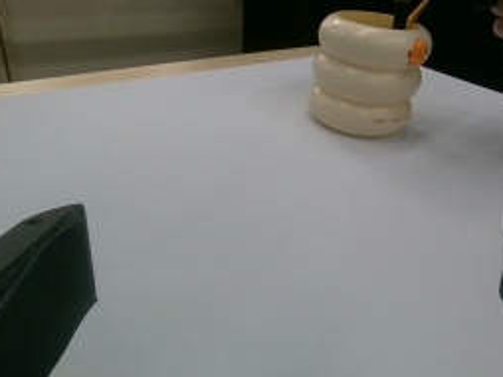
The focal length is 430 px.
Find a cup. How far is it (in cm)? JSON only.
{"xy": [371, 56], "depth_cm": 36.3}
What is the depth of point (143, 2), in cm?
155.5
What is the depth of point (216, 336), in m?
0.200
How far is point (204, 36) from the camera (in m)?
1.788
